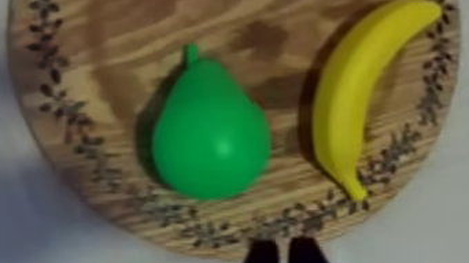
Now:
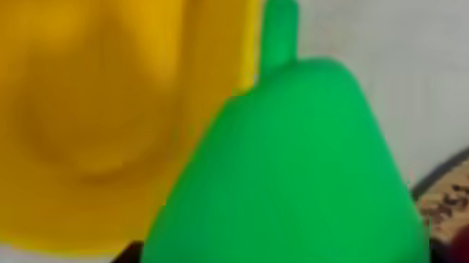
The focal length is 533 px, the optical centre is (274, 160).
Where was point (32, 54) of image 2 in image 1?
out of view
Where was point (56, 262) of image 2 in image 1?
out of view
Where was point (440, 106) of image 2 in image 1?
out of view
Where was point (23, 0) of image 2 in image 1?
out of view
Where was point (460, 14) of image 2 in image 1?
out of view
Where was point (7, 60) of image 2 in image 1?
out of view
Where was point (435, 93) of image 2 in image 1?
out of view
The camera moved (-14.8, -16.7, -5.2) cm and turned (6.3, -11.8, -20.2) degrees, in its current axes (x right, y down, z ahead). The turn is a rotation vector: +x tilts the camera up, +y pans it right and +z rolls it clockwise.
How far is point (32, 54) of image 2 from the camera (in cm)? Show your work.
In image 1: out of view, so can't triangulate
Depth by eye ≈ 33.9 cm
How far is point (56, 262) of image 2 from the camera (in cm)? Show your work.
In image 1: out of view, so can't triangulate
Depth by eye ≈ 36.2 cm
